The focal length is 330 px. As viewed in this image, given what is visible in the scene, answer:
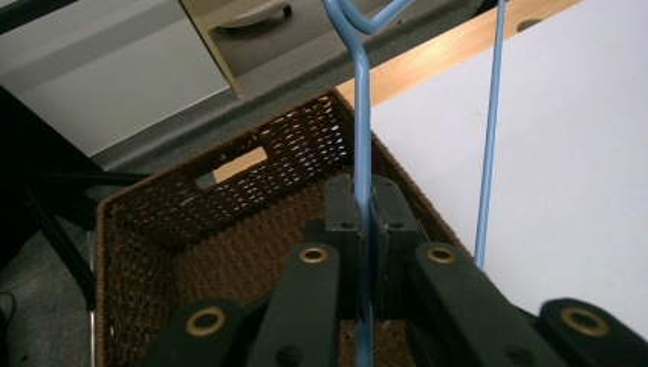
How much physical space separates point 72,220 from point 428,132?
1261mm

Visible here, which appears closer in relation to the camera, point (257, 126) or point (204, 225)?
point (257, 126)

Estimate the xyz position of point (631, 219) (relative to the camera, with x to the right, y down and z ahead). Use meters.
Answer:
(0.295, 0.034, 0.316)

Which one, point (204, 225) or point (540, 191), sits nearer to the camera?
point (540, 191)

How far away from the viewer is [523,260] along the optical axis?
318mm

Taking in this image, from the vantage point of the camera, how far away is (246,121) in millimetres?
1386

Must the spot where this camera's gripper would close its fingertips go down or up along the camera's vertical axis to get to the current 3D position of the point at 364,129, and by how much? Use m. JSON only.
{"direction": "up", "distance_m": 0.024}

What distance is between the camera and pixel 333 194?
9.8cm

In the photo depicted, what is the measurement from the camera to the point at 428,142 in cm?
41.7

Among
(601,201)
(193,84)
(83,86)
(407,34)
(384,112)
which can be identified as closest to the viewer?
(601,201)

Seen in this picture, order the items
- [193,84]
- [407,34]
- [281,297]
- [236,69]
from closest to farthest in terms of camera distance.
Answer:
[281,297], [193,84], [407,34], [236,69]

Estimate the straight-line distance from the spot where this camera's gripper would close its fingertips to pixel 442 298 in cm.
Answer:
5.6

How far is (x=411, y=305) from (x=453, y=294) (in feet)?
0.06

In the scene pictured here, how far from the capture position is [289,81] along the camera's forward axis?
145.3 centimetres

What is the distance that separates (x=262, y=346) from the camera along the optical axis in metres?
0.05

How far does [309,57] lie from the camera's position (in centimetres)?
149.0

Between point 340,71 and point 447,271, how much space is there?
1.44 metres

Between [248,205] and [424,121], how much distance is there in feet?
0.82

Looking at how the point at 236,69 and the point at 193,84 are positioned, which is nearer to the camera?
the point at 193,84

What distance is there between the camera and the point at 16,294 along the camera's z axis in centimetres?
115.2

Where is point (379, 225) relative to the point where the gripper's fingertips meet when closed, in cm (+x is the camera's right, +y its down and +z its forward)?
(0.4, 0.3, -3.0)

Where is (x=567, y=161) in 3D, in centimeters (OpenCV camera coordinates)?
(26.8, -2.5, 36.2)

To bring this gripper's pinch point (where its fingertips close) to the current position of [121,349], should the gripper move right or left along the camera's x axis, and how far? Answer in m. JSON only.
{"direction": "left", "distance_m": 0.167}

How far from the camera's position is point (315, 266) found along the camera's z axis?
7.0 cm

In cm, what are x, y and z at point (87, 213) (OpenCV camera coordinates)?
(-84.3, 10.5, 117.3)

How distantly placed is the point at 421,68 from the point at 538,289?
353 mm
